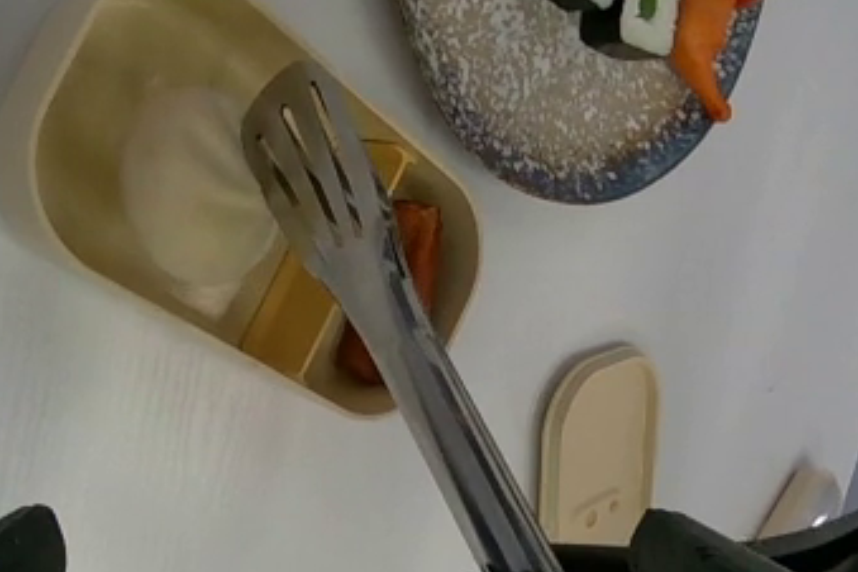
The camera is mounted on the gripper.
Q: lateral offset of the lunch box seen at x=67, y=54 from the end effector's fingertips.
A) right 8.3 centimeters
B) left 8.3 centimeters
B
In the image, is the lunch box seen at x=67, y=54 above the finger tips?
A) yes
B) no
A
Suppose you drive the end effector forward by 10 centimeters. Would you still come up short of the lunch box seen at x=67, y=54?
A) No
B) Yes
B
